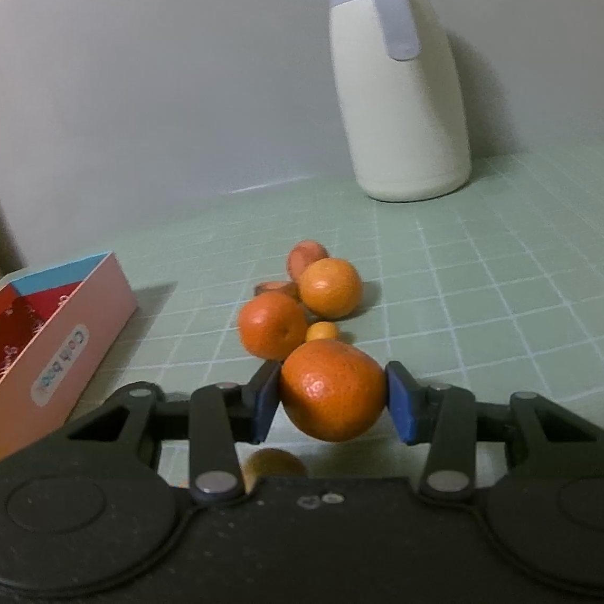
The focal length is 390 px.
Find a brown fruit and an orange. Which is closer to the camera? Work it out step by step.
Brown fruit: at (306, 247), depth ~ 28.6 cm
Orange: at (332, 388), depth ~ 11.5 cm
Depths: 11.5 < 28.6
Closer: orange
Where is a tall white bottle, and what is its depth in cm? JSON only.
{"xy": [397, 83], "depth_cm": 32.0}
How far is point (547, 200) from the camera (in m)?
0.322
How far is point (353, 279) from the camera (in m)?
0.237
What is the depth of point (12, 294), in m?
0.318
